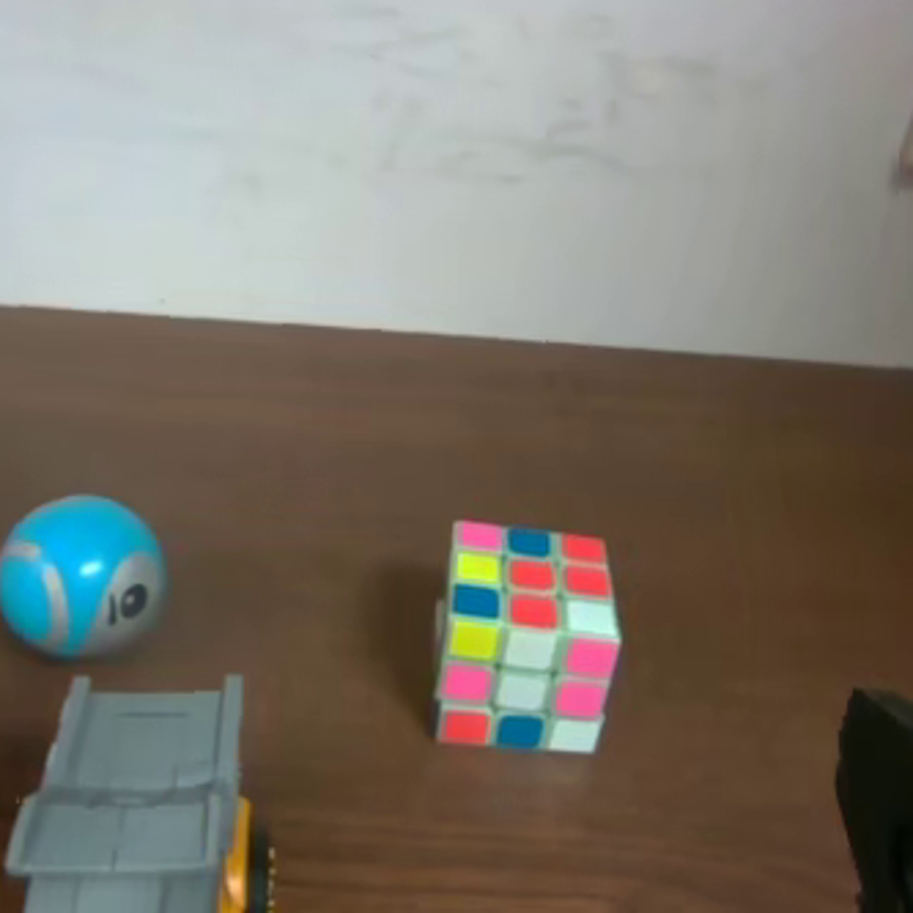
Input: Does the colour cube located at <525, 610> measure under 2.3 centimetres across?
Output: no
Input: what's the camera-frame offset from the colour cube located at <525, 610> to the blue ball located at <80, 582> (left/right, up/down, forward/back)?
Output: left 15.1 centimetres / up 0.6 centimetres / forward 1.3 centimetres
